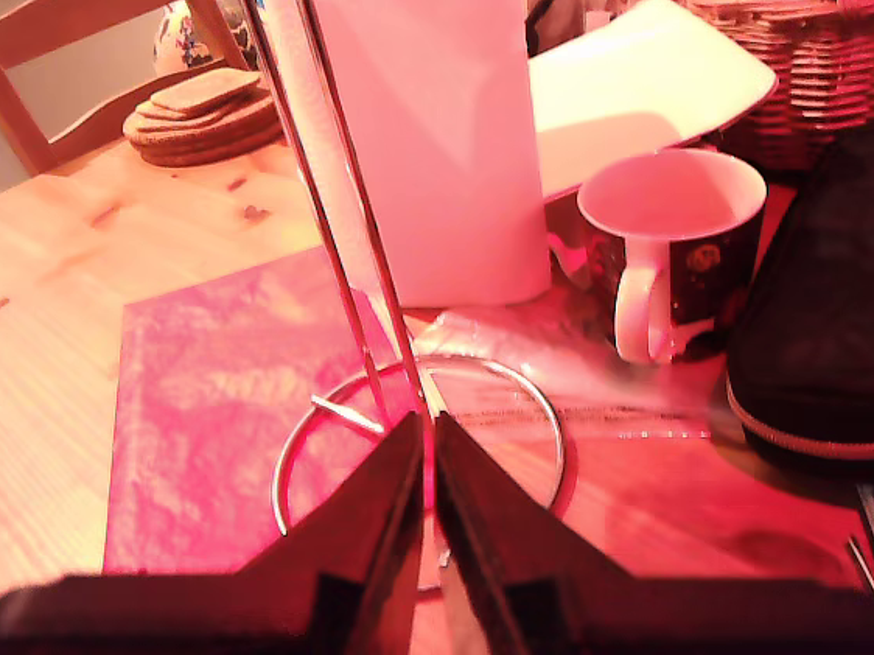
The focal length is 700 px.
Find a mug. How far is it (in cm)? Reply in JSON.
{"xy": [674, 215], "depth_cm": 36.3}
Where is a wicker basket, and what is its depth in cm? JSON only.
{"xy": [815, 8], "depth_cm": 38.3}
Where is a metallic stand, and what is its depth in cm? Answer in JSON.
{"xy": [332, 405], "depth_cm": 36.8}
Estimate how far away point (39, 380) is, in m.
0.449
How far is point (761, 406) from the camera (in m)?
0.267
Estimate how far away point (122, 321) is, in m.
0.490
